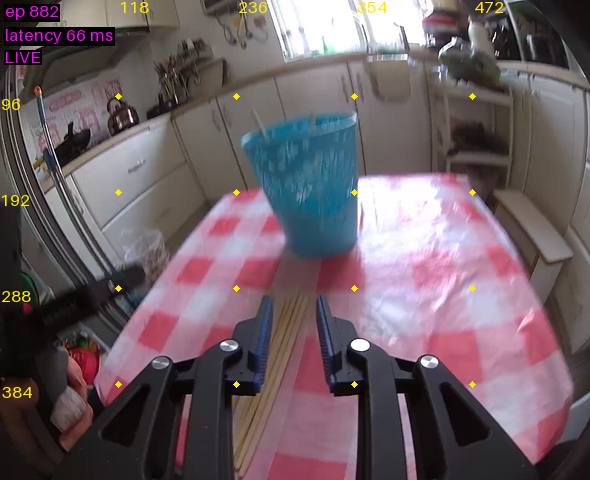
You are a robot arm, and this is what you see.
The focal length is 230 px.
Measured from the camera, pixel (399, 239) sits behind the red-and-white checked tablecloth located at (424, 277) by 5.8 cm.
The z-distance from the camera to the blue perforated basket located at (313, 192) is 22.3 cm.
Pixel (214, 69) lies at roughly 127.6 cm from the camera.
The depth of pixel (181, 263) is 34.4 cm.
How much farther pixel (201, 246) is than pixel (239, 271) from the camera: 6.9 cm.
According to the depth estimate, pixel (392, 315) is 19.9 cm from the camera.
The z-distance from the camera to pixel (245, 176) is 134.8 cm.
